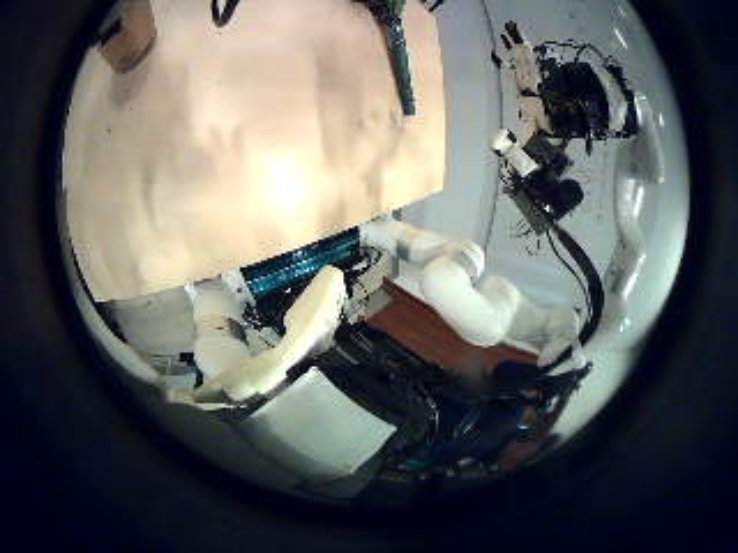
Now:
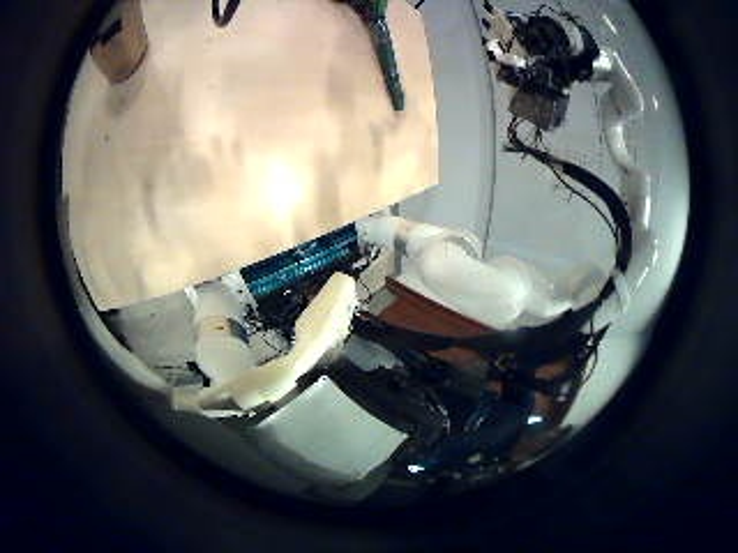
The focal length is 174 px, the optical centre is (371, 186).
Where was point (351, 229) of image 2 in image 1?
[353, 232]
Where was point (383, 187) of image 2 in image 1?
[387, 191]
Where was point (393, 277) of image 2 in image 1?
[390, 279]
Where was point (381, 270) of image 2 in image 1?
[380, 272]
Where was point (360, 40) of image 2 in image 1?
[373, 40]
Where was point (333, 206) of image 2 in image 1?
[334, 209]
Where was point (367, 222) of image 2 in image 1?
[369, 226]
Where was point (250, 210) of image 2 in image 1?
[251, 211]
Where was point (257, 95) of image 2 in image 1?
[262, 93]
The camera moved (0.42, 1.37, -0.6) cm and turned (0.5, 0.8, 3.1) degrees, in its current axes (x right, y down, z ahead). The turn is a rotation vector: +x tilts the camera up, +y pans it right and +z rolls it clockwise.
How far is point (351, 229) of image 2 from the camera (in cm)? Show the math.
Same point in image 1: (353, 232)
Lens distortion: small
Without the rotation = (353, 232) rotated by (-0.5, -0.8, -3.1) degrees = (353, 235)
Shift in y = 235 − 229 = 6 px, too small to triangulate
Estimated depth ≈ 49.3 cm
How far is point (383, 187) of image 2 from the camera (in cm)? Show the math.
Same point in image 1: (387, 191)
Lens distortion: small
Without the rotation = (387, 191) rotated by (-0.5, -0.8, -3.1) degrees = (385, 192)
Shift in y = 192 − 187 = 5 px, too small to triangulate
Estimated depth ≈ 49.3 cm
